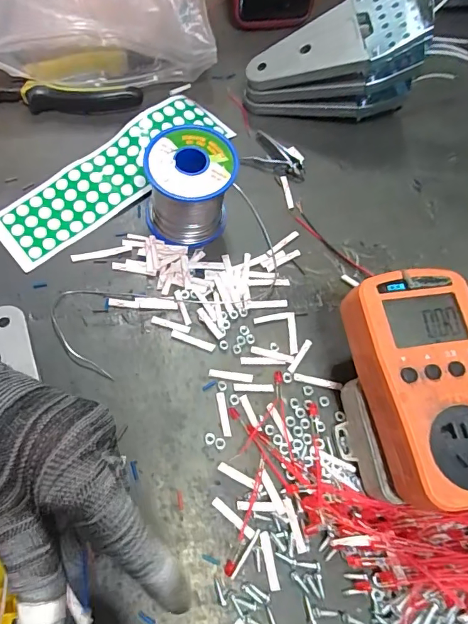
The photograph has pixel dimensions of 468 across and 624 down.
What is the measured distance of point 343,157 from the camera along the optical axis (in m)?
0.42

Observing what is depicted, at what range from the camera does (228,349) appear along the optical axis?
1.040ft

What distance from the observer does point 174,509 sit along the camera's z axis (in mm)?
271

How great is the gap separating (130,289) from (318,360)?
0.483 ft

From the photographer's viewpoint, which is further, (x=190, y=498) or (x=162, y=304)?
(x=162, y=304)

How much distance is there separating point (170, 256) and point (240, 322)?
0.248 feet

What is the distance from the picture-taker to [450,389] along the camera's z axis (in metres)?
0.25

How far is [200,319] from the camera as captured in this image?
32.1 centimetres

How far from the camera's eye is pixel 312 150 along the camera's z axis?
41.5 centimetres

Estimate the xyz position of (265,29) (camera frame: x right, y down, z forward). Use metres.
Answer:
(0.026, -0.290, 0.460)

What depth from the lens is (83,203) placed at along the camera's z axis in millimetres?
344

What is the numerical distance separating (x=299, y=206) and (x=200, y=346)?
0.15m

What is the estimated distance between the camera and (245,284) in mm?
341

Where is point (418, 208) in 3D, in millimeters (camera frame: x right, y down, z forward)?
(150, -88, 397)

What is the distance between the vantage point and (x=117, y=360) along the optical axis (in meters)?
0.30

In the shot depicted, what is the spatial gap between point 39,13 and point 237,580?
44.3 centimetres

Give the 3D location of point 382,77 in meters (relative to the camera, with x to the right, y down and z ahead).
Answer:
(0.115, -0.191, 0.380)

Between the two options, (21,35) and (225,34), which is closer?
(21,35)

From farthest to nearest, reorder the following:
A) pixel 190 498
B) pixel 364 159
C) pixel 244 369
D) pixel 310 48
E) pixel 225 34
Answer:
pixel 225 34
pixel 364 159
pixel 310 48
pixel 244 369
pixel 190 498

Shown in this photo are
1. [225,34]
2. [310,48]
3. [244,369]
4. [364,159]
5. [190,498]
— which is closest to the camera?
[190,498]

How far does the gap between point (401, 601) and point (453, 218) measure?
291mm

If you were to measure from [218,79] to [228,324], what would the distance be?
10.25 inches
